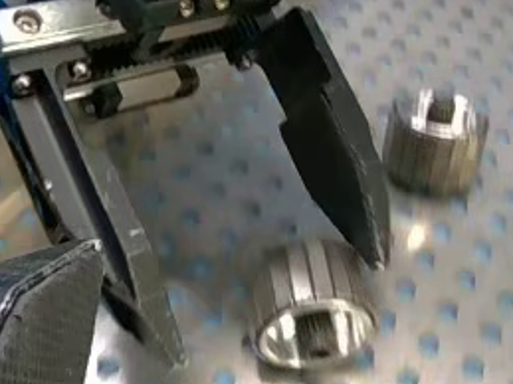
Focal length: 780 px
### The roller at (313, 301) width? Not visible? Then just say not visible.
Somewhere near 1.5 inches.

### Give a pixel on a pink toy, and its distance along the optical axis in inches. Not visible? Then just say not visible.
not visible

